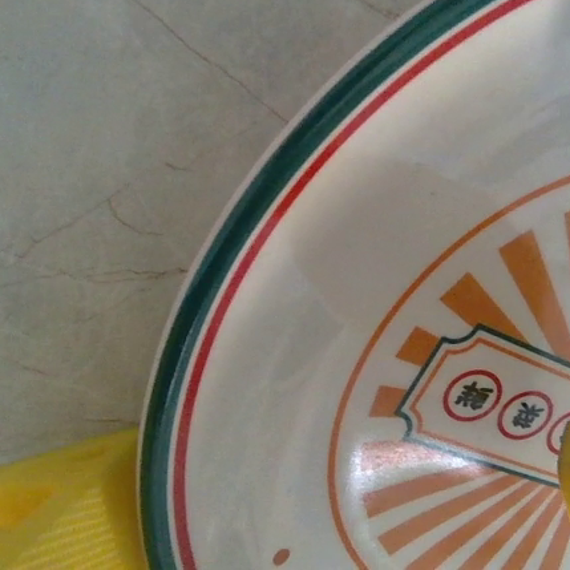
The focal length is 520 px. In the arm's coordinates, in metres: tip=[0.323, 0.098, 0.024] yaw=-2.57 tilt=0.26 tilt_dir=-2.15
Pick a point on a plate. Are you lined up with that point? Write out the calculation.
Plate: pixel (518, 230)
Where the gripper would land: (361, 445)
Error right in the image ≈ 0.025 m
Error up in the image ≈ 0.040 m
Image right, in the arm's axes = (cos(yaw), sin(yaw)) = (cos(-2.57), sin(-2.57)) = (-0.841, -0.541)
Image up, in the arm's axes = (-sin(yaw), cos(yaw)) = (0.541, -0.841)
Move = error right × image right + error up × image up = 0.025 × (-0.841, -0.541) + 0.040 × (0.541, -0.841) = (0.001, -0.047) m
Target = tip + move = (0.323, 0.098) + (0.001, -0.047) = (0.324, 0.051) m
Length of the move = √(0.001² + (-0.047)²) = 0.047 m
Lined up (within 0.02 m)? 0.047 ≥ 0.02, so no
